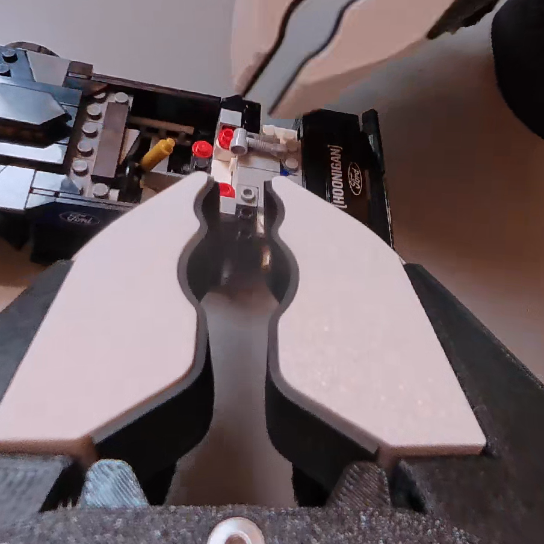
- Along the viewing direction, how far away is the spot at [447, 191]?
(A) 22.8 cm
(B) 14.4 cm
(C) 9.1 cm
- A
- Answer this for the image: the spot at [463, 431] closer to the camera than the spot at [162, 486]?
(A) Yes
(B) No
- A
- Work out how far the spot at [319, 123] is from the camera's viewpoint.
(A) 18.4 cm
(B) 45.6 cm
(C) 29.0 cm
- A
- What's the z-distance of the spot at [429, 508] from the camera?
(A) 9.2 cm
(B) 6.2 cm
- B
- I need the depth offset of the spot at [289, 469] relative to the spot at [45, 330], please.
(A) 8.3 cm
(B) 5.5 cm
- A
